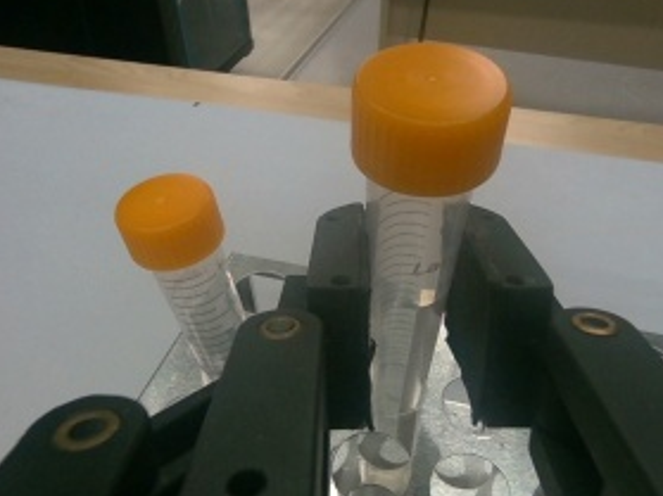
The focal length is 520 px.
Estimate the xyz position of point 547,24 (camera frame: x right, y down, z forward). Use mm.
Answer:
(570, -589, 1322)

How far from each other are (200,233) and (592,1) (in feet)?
4.83

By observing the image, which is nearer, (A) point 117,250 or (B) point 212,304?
(B) point 212,304

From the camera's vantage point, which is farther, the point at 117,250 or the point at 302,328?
the point at 117,250

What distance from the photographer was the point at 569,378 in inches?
2.51

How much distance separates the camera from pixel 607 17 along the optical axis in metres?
1.27

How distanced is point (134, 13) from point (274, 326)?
60.66 inches

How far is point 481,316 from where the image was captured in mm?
77

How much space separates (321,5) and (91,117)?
2.58 m

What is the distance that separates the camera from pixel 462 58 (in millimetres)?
65

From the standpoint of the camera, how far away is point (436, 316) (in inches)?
3.65

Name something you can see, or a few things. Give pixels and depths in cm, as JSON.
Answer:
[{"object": "metal rack", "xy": [462, 478], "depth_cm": 11.8}, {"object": "orange cap", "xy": [428, 122], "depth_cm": 5.9}]

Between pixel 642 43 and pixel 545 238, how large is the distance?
130.9cm

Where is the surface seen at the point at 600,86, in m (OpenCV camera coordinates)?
(1.078, -0.649, 1.997)

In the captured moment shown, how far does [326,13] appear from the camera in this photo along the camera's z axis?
2617 mm

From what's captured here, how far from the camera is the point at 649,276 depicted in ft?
0.88

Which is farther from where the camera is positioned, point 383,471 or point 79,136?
point 79,136

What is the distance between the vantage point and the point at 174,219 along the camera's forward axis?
0.352 feet
